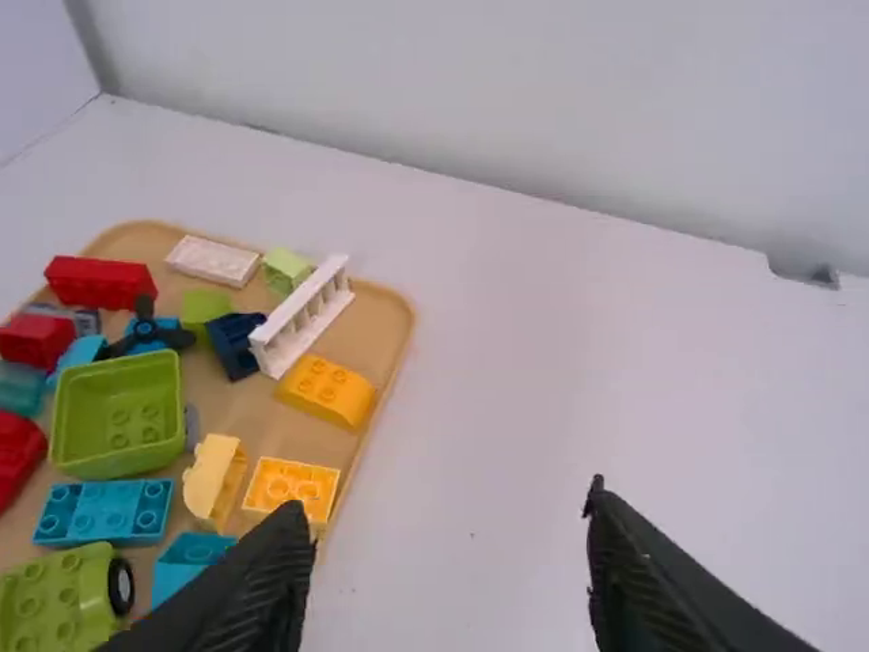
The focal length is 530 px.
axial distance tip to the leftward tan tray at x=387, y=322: 30.2 cm
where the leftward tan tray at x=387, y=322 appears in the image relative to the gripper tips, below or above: above
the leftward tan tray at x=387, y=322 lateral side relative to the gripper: left
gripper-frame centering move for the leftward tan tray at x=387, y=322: 4.6 cm left, 10.2 cm down
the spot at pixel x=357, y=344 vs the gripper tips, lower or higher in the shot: higher
